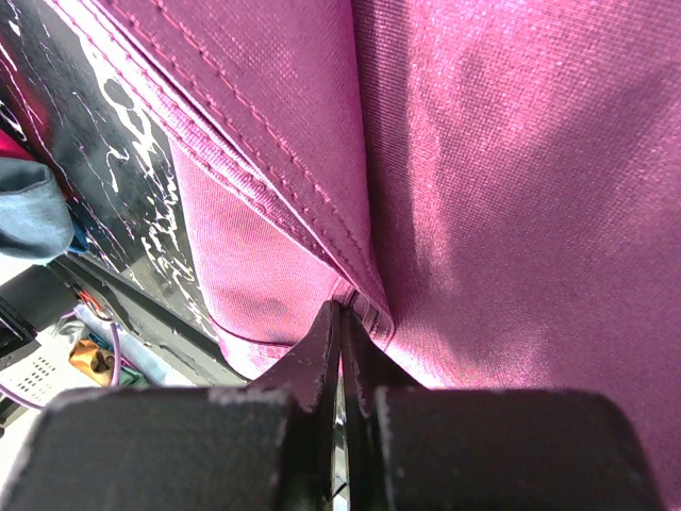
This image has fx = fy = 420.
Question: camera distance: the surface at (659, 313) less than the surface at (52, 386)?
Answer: Yep

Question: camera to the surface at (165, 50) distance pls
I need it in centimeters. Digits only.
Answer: 6.4

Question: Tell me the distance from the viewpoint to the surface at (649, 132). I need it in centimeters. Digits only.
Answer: 6.0

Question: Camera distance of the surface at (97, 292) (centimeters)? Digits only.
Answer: 42.2

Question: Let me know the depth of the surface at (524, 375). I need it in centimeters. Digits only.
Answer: 10.8

